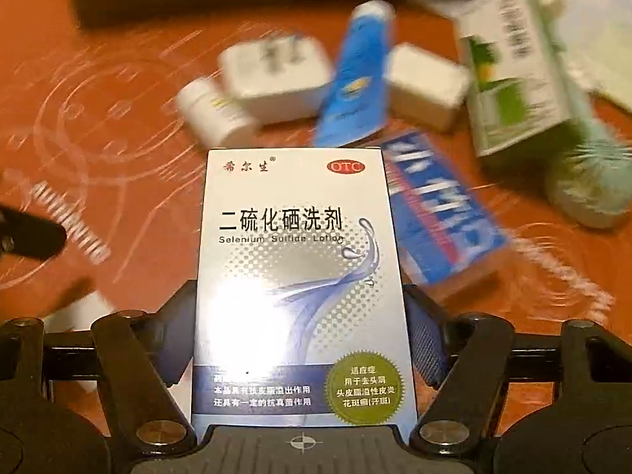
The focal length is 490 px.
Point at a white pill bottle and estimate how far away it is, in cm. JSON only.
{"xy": [210, 119], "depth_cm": 24.5}
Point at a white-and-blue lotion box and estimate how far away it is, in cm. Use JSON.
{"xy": [301, 280], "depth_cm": 12.2}
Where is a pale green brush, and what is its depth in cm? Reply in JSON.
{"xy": [598, 183], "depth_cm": 23.0}
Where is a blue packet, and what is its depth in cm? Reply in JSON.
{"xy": [439, 209], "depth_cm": 20.8}
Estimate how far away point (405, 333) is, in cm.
11.3
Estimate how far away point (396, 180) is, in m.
0.217
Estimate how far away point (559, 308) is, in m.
0.212
